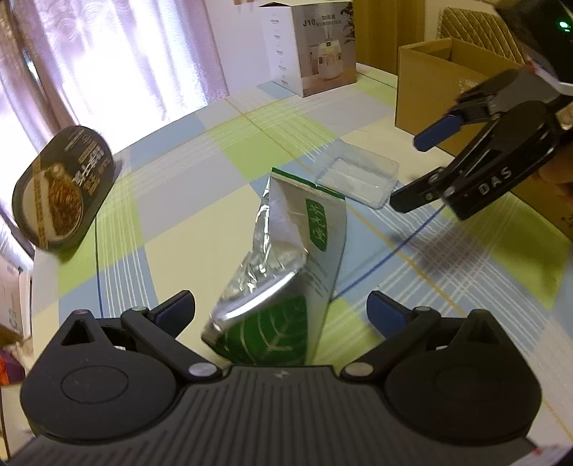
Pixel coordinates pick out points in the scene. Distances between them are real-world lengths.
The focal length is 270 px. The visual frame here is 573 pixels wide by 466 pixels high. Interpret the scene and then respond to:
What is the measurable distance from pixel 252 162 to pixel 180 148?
142 mm

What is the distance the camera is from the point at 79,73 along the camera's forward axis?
724 mm

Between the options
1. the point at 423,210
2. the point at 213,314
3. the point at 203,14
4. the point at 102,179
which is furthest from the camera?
the point at 203,14

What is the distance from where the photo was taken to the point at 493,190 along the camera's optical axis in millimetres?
107

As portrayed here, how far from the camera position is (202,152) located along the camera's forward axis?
1.218ft

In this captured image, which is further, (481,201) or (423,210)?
(423,210)

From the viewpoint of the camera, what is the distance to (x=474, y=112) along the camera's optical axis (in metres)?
0.164

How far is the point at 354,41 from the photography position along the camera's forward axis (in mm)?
392

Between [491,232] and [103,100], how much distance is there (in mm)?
1325

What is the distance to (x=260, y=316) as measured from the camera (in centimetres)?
16.0

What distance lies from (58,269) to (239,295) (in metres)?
0.289

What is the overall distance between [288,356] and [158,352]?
11.3 cm

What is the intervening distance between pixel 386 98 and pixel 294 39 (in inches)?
7.50

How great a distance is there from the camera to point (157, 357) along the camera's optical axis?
0.064 m

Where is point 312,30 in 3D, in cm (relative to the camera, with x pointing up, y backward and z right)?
(32.7, -35.1, 4.7)

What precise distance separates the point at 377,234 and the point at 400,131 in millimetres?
198

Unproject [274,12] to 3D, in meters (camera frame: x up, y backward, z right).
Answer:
(0.375, -0.352, -0.017)

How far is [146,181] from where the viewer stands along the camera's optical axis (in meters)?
0.348

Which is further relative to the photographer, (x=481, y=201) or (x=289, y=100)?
(x=289, y=100)

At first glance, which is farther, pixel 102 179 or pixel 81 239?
pixel 102 179

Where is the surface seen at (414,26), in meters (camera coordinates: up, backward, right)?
(0.677, -0.623, 0.433)

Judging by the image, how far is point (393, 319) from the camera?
108mm

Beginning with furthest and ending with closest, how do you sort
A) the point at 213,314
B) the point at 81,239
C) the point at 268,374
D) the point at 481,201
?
the point at 81,239
the point at 213,314
the point at 481,201
the point at 268,374
